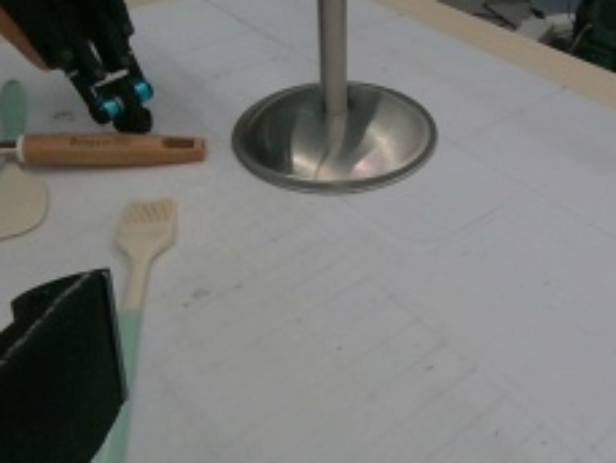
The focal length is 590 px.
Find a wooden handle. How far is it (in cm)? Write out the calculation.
Location: (108, 149)
Endpoints: (17, 149), (205, 149)
Span in the image = 205 − 17 = 188 px
Real span ≈ 12.3 cm
Distance from the camera = focal length × real span / span in the image = 590 × 12.3 / 188 = 38.6 cm
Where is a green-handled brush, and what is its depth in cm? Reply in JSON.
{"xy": [130, 294], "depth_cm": 30.9}
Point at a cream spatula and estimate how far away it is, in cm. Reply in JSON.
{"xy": [12, 208], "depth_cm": 36.9}
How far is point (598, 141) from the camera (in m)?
0.412
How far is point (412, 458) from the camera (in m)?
0.244
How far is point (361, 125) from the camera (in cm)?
41.6
